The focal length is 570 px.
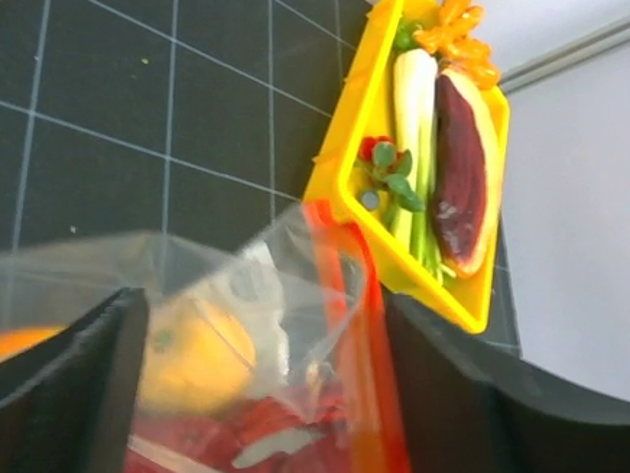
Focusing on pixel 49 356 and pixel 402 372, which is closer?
pixel 49 356

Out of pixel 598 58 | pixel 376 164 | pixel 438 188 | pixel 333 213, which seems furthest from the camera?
pixel 598 58

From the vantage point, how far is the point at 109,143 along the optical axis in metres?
0.396

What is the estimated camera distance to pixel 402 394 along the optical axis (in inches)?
5.42

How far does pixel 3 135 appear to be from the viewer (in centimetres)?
34.1

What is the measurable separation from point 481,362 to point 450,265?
538 mm

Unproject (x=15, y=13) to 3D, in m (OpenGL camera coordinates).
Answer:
(-0.200, 0.149, -0.365)

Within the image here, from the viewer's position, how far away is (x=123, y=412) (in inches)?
4.97

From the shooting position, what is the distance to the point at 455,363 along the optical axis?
3.86 inches

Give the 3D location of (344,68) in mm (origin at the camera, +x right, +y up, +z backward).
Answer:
(33, 188, -639)

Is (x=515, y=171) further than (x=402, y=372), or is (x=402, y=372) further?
(x=515, y=171)

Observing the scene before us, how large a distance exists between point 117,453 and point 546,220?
2.719 ft

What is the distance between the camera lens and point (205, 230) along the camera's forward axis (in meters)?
0.441

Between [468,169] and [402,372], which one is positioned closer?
[402,372]

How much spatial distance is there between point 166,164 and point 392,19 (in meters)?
0.326

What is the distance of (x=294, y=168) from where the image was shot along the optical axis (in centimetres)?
53.6

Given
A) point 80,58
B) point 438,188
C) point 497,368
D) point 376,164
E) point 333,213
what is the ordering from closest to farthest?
point 497,368, point 80,58, point 333,213, point 376,164, point 438,188

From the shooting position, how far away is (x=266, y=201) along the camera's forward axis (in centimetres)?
49.7

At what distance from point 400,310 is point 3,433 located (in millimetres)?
91

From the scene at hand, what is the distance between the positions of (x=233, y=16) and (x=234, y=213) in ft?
0.637

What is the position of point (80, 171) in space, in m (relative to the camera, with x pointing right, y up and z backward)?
(-0.159, 0.044, -0.374)

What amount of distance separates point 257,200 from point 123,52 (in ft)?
0.524

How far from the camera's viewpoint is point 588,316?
2.578 ft
